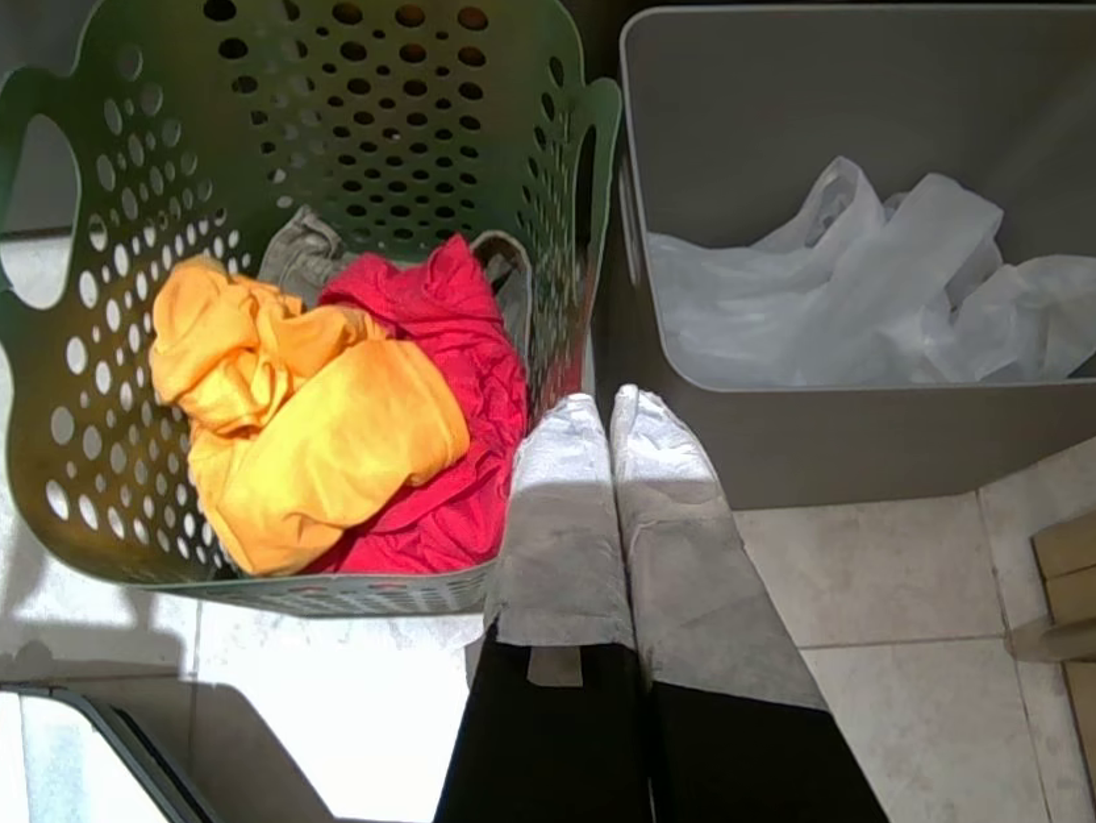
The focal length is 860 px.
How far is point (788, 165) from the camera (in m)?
0.648
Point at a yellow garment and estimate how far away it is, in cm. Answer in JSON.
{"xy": [319, 402], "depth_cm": 54.9}
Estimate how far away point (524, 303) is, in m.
0.631
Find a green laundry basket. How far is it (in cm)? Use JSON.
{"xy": [378, 99], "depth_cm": 59.2}
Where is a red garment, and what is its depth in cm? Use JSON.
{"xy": [436, 531], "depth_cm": 56.9}
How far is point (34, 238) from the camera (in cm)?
75.0
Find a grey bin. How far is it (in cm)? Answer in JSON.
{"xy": [1033, 99], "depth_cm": 60.4}
